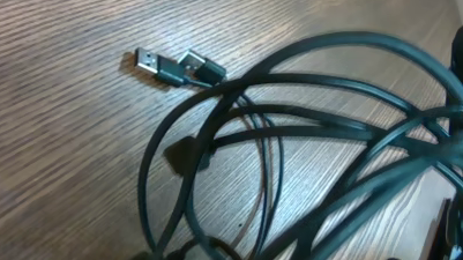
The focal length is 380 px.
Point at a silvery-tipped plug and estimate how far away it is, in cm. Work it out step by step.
Location: (164, 66)
Edges: (135, 55), (186, 80)
Size in the image = sqrt((186 - 135)**2 + (80 - 55)**2) = 57 px
Physical size ~ 3.1 cm
Depth = focal length * physical size / size in the image = 380 * 3.1 / 57 = 20.7 cm
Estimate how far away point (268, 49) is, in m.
0.294
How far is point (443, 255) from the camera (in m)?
0.508
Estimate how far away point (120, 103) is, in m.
0.196
